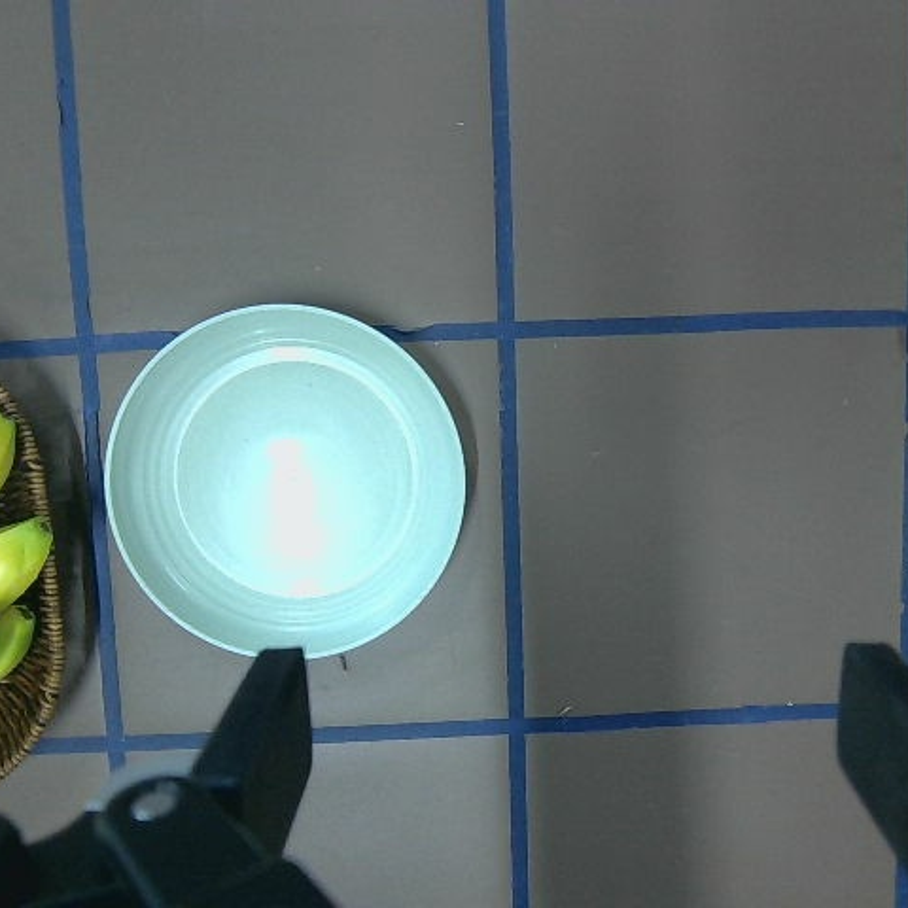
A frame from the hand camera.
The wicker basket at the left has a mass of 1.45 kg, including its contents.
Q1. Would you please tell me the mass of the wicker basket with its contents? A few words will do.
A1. 1.45 kg

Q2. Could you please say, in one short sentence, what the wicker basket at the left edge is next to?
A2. The wicker basket is next to the round, pale blue-green dish.

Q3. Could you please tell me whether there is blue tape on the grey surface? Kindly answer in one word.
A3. Yes

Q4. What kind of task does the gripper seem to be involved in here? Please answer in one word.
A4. Manipulation

Q5. Along the line the hand is pointing, how far ahead of the fingertips does the mint plate at <282, 481> lie, in inches?
A5. About 13.5 inches.

Q6. How far laterally do the gripper fingers have to travel to be aligned with the mint plate at <282, 481>, in inches?
A6. 5.9 inches left.

